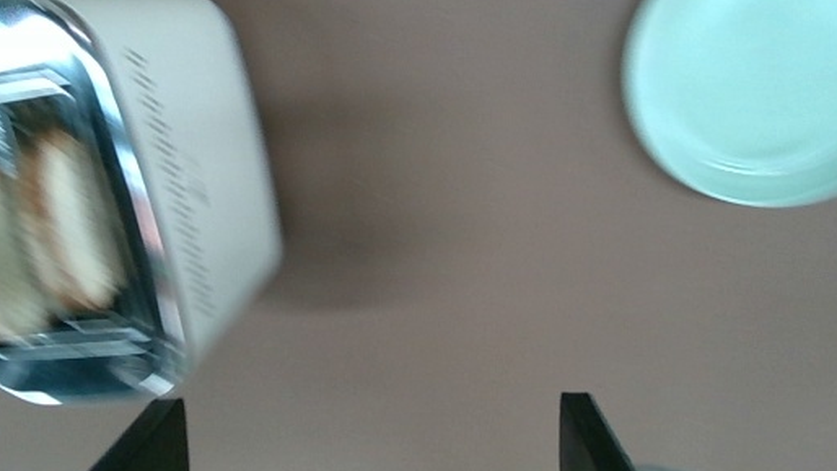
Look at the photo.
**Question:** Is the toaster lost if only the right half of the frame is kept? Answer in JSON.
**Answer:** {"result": "yes"}

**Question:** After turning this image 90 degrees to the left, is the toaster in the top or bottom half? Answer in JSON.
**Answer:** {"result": "bottom"}

